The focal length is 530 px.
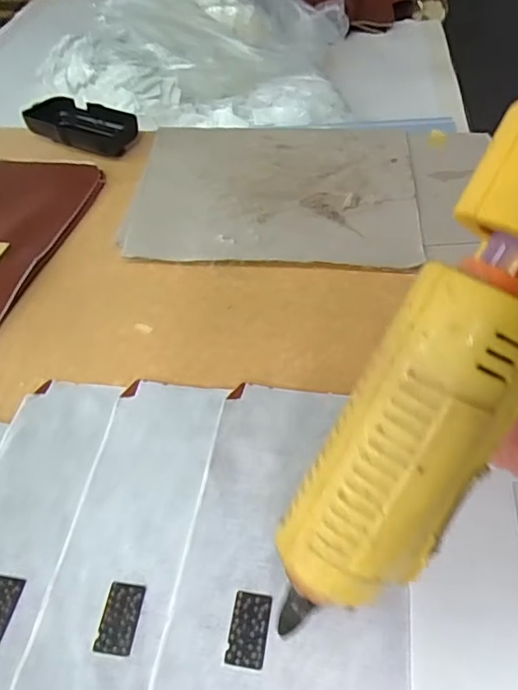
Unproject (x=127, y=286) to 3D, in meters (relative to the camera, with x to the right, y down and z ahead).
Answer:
(-0.093, -0.042, 0.376)

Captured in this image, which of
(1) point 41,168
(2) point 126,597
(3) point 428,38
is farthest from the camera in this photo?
(3) point 428,38

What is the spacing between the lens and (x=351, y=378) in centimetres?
31.7

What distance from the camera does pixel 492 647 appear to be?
0.22m

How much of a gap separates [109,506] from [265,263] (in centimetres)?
19.5

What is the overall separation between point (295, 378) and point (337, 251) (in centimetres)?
11.4

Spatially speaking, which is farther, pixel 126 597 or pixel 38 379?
pixel 38 379

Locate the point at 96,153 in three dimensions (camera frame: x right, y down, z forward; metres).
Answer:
(-0.148, -0.175, 0.481)

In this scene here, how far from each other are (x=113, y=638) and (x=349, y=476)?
0.14 meters

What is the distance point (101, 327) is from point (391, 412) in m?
0.25

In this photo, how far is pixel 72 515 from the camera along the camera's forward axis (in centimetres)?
26.4

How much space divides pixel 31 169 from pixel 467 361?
44.1 cm

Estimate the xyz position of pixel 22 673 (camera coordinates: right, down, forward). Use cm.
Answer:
(-9.9, 13.8, 22.1)

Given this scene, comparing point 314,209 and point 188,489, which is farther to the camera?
point 314,209

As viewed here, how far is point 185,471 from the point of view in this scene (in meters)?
0.28

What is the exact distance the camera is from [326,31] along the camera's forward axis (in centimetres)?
66.4

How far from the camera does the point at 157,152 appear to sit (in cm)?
47.6

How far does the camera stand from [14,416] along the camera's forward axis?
0.30 m

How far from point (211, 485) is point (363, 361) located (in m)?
0.12

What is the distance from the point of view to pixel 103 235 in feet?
1.34

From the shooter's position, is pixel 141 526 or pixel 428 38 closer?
pixel 141 526

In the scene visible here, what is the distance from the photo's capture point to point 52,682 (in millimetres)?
219

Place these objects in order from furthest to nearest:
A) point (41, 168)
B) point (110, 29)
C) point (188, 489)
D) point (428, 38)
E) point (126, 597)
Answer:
point (428, 38) > point (110, 29) > point (41, 168) > point (188, 489) > point (126, 597)
